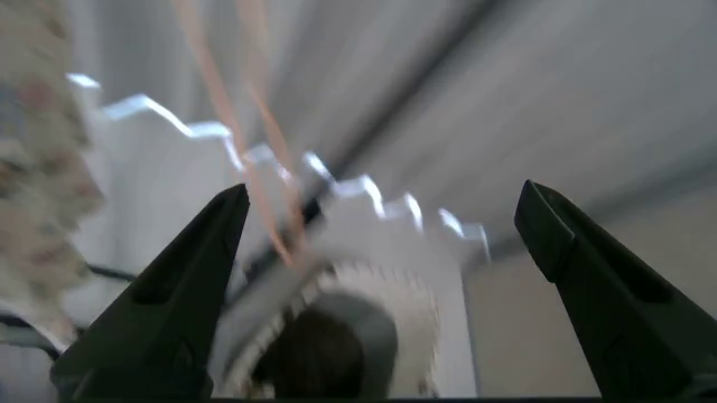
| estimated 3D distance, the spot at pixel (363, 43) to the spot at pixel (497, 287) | 1010 millimeters. |
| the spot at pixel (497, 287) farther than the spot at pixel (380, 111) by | 302 millimeters. |
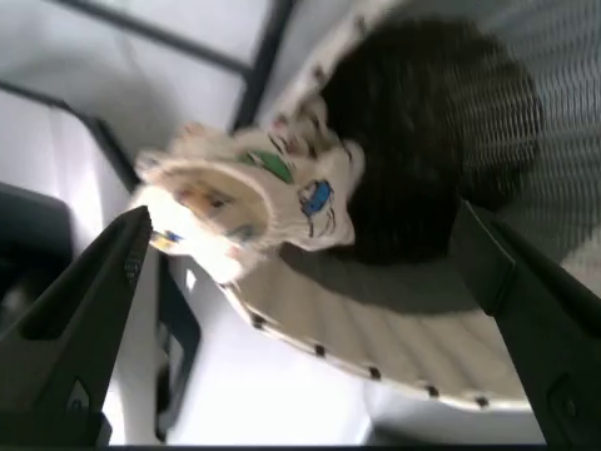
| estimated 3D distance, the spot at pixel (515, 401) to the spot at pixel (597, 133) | 398 millimeters. |
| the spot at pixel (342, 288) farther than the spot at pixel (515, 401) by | 148 millimeters. |
